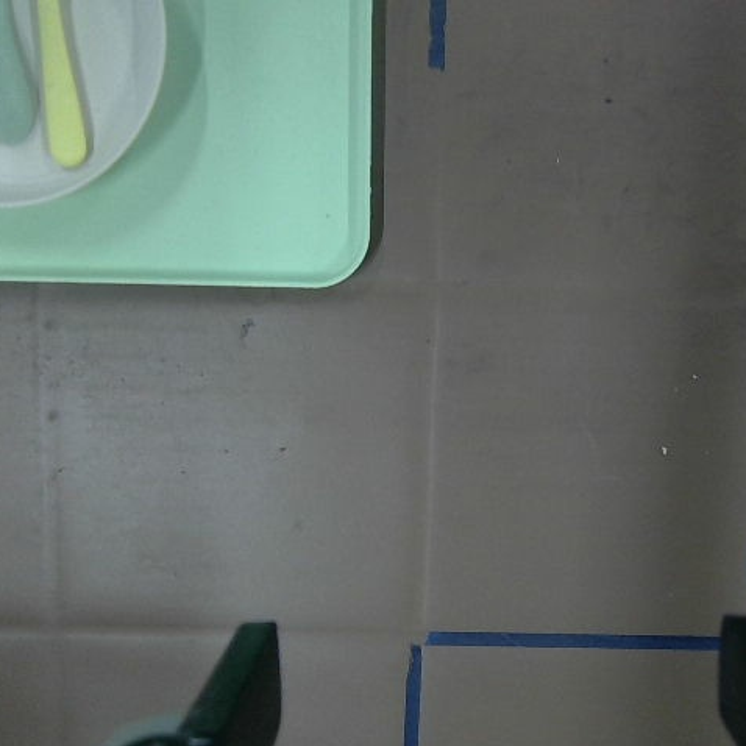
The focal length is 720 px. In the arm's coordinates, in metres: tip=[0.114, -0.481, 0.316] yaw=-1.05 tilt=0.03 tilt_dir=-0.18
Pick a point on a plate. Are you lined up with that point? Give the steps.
Plate: at (117, 35)
Spot straight below the gripper: (451, 429)
Error right in the image ~ -0.201 m
Error up in the image ~ 0.250 m
Image right, in the arm's axes = (cos(yaw), sin(yaw)) = (cos(-1.05), sin(-1.05)) = (0.498, -0.867)
Image up, in the arm's axes = (-sin(yaw), cos(yaw)) = (0.867, 0.498)
Move = error right * image right + error up * image up = -0.201 * (0.498, -0.867) + 0.250 * (0.867, 0.498) = (0.117, 0.299) m
Goal = tip + move = (0.114, -0.481) + (0.117, 0.299) = (0.231, -0.182) m
Distance to move = sqrt(0.117**2 + 0.299**2) = 0.321 m
Lined up (within 0.02 m)? 0.321 >= 0.02, so no
